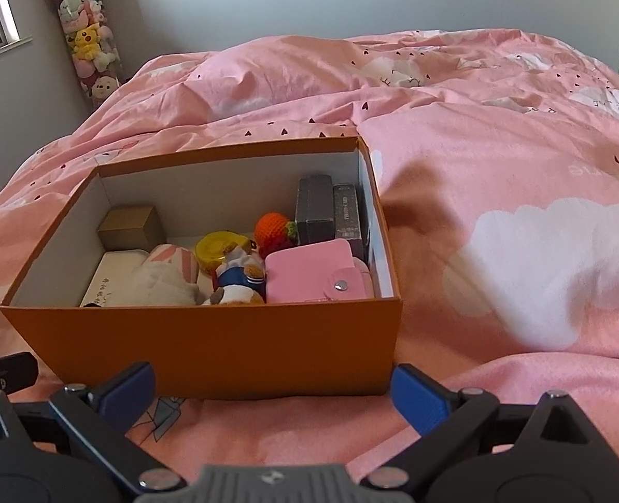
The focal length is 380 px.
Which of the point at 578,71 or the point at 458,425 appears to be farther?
the point at 578,71

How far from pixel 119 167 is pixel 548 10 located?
237.0 centimetres

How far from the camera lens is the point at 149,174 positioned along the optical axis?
15.63 inches

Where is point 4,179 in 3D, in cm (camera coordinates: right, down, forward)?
(-135.5, -35.1, 133.4)

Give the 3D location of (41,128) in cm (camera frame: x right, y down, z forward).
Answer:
(-134.1, -65.5, 156.1)

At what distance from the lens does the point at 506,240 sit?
0.817 feet

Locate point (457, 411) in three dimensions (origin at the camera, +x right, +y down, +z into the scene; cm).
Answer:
(3.4, 3.6, 7.9)

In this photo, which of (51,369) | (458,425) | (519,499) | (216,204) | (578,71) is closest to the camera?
(519,499)

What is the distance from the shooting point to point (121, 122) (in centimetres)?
71.2

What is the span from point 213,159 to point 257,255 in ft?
0.375

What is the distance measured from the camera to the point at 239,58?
72.4 centimetres

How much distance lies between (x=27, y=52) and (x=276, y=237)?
6.464ft

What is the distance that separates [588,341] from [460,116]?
11.33 inches

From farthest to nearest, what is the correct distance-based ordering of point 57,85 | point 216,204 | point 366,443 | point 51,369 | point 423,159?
point 57,85 → point 216,204 → point 423,159 → point 51,369 → point 366,443

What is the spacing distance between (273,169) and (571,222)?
286 mm

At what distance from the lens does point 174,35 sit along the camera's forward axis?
187.1 cm

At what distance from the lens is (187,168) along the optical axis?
0.396 metres

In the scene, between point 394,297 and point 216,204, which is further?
point 216,204

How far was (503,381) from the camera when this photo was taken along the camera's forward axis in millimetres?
218

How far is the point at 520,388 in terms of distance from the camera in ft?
0.665

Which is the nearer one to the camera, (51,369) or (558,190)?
(558,190)

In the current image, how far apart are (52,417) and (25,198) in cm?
57.6

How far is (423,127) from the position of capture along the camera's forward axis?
400 mm
